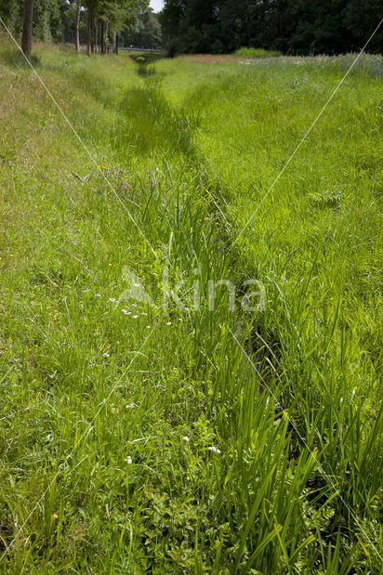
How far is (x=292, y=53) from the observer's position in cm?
2951

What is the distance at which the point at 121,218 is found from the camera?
147 inches

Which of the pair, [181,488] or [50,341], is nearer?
[181,488]

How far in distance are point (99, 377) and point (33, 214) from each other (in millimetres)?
2239

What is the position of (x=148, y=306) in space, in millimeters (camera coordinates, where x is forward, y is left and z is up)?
(2544, 294, -127)

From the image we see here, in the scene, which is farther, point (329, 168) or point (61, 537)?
point (329, 168)

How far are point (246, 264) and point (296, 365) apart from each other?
3.62 feet

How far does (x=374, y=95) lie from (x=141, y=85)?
12.3 metres

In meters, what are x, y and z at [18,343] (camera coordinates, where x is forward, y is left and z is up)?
(2.06, 0.95, -0.31)

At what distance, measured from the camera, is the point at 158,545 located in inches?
49.4

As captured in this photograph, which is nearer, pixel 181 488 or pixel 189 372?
pixel 181 488

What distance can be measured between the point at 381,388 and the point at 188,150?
519 cm

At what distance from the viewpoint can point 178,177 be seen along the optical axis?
4.72m

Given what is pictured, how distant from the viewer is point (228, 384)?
1863 millimetres

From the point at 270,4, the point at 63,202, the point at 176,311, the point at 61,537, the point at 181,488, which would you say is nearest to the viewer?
the point at 61,537

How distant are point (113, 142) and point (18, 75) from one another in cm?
492

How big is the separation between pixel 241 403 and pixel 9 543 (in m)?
0.97

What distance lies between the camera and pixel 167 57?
51.4 m

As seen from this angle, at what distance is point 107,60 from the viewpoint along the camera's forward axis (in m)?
25.1

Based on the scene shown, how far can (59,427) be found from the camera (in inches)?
62.6

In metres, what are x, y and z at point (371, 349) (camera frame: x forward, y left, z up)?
(2.27, -1.09, -0.38)

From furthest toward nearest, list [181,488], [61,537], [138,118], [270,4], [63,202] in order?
[270,4], [138,118], [63,202], [181,488], [61,537]

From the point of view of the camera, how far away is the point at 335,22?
27.0m
